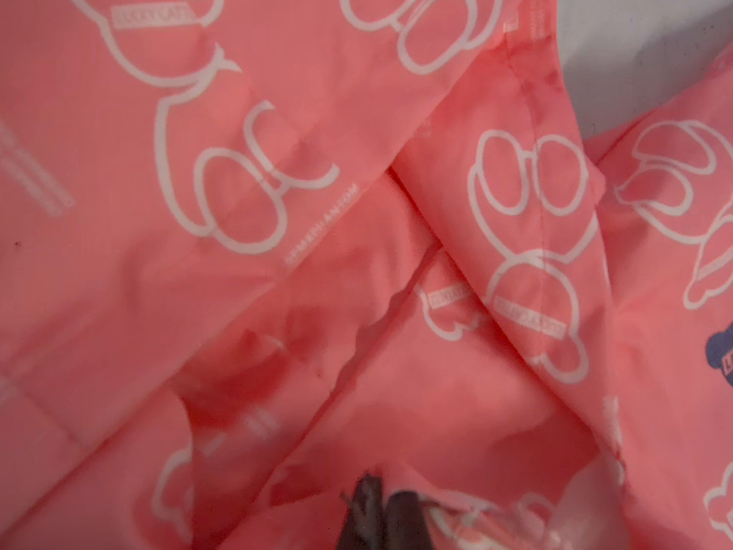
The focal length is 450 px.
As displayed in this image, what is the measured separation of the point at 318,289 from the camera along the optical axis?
126 mm

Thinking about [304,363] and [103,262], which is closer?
[103,262]

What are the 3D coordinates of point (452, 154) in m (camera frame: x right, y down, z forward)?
(0.023, -0.030, 0.118)

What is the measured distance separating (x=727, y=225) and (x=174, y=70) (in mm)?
165

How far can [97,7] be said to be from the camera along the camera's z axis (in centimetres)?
9.8

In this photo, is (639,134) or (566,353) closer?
(566,353)

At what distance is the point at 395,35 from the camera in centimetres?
11.8

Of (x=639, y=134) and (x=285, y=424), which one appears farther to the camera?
(x=639, y=134)

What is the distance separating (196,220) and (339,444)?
0.063 m

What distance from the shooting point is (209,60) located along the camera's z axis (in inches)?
4.19

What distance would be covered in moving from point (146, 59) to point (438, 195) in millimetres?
75

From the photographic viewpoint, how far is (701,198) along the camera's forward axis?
13.2 centimetres

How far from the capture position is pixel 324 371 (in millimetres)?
122

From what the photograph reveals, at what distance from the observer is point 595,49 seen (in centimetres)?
17.5

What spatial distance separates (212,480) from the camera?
11.2 cm

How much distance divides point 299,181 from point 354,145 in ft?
0.054

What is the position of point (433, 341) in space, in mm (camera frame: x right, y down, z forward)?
(19, 17, 129)
